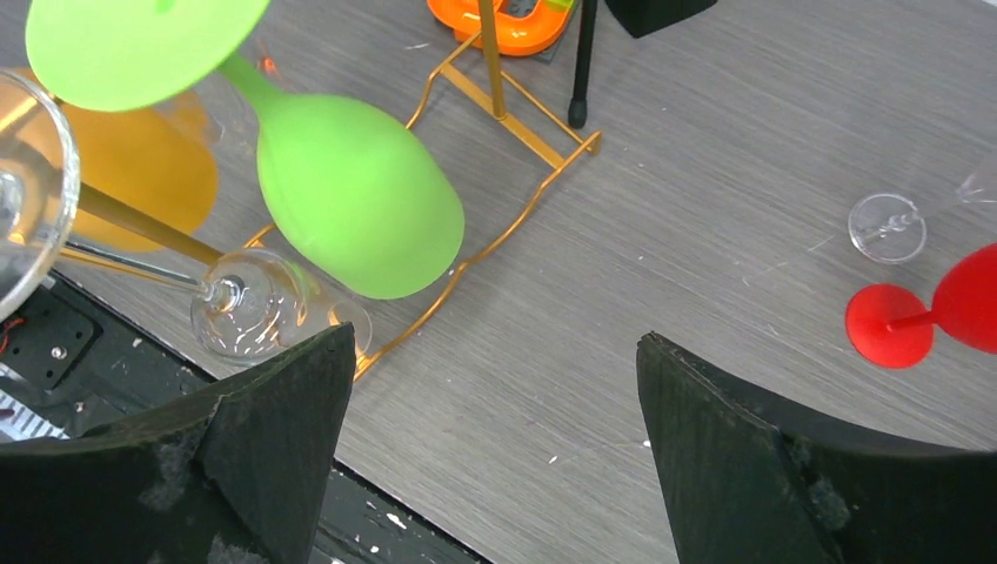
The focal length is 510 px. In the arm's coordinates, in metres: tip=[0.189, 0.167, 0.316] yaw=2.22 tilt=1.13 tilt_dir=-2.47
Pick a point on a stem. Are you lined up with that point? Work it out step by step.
Stem: at (236, 69)
Going straight down, the gripper lands at: (515, 387)
Gap right in the picture ≈ -0.082 m
Gap up in the picture ≈ 0.086 m
Picture right, in the arm's axes = (cos(yaw), sin(yaw)) = (cos(2.22), sin(2.22)) = (-0.605, 0.797)
Picture up, in the arm's axes = (-sin(yaw), cos(yaw)) = (-0.797, -0.605)
Move = gap right × picture right + gap up × picture up = -0.082 × (-0.605, 0.797) + 0.086 × (-0.797, -0.605) = (-0.019, -0.117) m
New position = tip + move = (0.189, 0.167) + (-0.019, -0.117) = (0.170, 0.050) m
Length of the move = √((-0.019)² + (-0.117)²) = 0.119 m
Lined up (within 0.02 m)? 0.119 ≥ 0.02, so no
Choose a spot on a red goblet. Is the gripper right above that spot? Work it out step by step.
Red goblet: at (891, 322)
Going straight down, the gripper lands at: (515, 387)
Gap right in the picture ≈ 0.328 m
Gap up in the picture ≈ 0.056 m
Picture right, in the arm's axes = (cos(yaw), sin(yaw)) = (cos(2.22), sin(2.22)) = (-0.605, 0.797)
Picture up, in the arm's axes = (-sin(yaw), cos(yaw)) = (-0.797, -0.605)
Move = gap right × picture right + gap up × picture up = 0.328 × (-0.605, 0.797) + 0.056 × (-0.797, -0.605) = (-0.243, 0.228) m
New position = tip + move = (0.189, 0.167) + (-0.243, 0.228) = (-0.054, 0.395) m
Length of the move = √((-0.243)² + 0.228²) = 0.333 m
Lined up (within 0.02 m)? 0.333 ≥ 0.02, so no
